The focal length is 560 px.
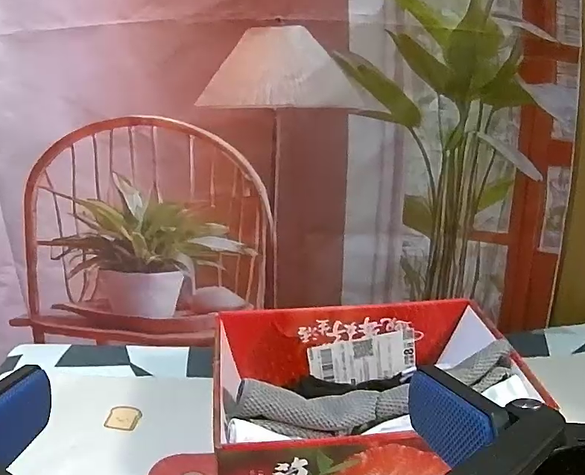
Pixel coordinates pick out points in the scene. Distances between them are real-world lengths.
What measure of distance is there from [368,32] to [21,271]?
2.238 feet

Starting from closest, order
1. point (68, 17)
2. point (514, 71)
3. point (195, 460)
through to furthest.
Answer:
point (195, 460), point (68, 17), point (514, 71)

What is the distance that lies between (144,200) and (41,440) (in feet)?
1.327

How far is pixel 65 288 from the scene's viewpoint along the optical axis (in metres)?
0.887

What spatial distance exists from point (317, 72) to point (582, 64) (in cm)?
44.3

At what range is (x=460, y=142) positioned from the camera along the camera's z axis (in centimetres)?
83.3

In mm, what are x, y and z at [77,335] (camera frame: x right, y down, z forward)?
(-376, 174, 919)

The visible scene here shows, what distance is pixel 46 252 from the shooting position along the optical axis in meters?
0.862

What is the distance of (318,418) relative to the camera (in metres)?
0.481

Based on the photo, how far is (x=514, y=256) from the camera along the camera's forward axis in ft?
2.946

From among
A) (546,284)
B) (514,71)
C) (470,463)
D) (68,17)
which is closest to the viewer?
(470,463)

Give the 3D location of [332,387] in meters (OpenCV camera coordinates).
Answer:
(0.047, 0.167, 0.608)

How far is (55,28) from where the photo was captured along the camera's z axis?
0.737 metres

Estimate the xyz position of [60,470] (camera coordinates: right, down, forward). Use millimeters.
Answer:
(-246, 255, 531)

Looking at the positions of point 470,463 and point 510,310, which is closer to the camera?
point 470,463

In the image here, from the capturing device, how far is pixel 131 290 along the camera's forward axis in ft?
2.929

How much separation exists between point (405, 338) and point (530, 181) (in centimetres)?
38.9

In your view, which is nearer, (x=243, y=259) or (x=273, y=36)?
(x=273, y=36)

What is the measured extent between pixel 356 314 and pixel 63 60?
0.557 m

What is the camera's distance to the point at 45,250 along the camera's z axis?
2.824ft

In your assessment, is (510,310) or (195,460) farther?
(510,310)

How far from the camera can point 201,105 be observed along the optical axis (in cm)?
79.5

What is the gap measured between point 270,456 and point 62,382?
397mm
